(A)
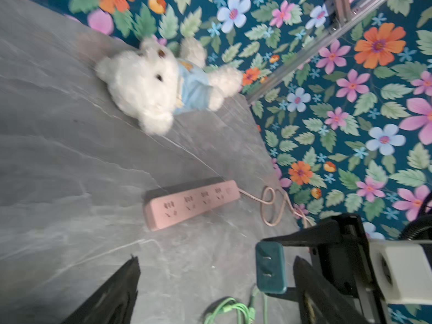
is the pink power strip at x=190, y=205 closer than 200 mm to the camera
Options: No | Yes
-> No
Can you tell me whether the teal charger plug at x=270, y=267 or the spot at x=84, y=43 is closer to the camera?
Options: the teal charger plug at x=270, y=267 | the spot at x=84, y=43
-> the teal charger plug at x=270, y=267
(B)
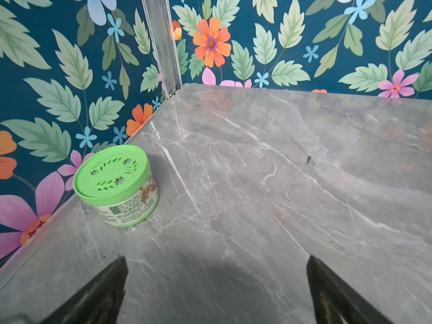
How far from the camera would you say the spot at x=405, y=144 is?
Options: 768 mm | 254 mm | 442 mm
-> 254 mm
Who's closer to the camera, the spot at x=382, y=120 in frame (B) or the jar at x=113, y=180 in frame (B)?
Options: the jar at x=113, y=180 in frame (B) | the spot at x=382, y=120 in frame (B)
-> the jar at x=113, y=180 in frame (B)
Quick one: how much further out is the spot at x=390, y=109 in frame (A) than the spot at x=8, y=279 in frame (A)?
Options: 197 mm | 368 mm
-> 368 mm
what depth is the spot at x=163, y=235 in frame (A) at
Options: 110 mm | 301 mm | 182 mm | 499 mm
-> 301 mm
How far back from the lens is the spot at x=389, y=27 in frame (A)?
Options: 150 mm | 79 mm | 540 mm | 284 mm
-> 540 mm
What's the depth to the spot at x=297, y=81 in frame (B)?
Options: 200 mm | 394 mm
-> 394 mm
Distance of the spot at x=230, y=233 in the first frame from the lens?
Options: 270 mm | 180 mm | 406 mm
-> 406 mm
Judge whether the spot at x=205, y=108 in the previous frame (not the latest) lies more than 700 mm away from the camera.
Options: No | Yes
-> No
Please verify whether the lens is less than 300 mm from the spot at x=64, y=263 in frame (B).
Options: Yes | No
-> Yes
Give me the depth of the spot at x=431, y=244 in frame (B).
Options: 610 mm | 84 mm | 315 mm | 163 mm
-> 163 mm
